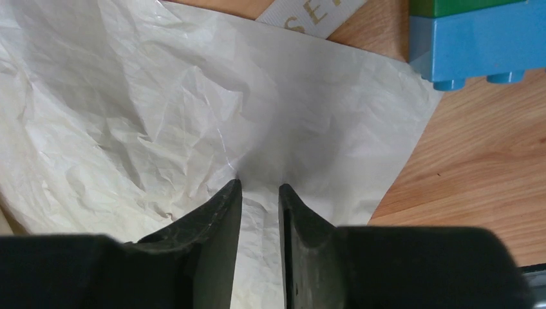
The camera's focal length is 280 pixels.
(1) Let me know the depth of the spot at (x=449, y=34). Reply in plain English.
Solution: The distance from the camera to the spot at (x=449, y=34) is 8.0 cm.
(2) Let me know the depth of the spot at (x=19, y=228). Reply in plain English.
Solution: The distance from the camera to the spot at (x=19, y=228) is 23.1 cm.
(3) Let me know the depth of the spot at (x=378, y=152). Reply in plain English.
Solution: The distance from the camera to the spot at (x=378, y=152) is 13.5 cm.
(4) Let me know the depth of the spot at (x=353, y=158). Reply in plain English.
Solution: The distance from the camera to the spot at (x=353, y=158) is 13.9 cm.
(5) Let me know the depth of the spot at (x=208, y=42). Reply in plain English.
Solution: The distance from the camera to the spot at (x=208, y=42) is 12.7 cm.
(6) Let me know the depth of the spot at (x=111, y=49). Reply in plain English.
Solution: The distance from the camera to the spot at (x=111, y=49) is 13.9 cm.
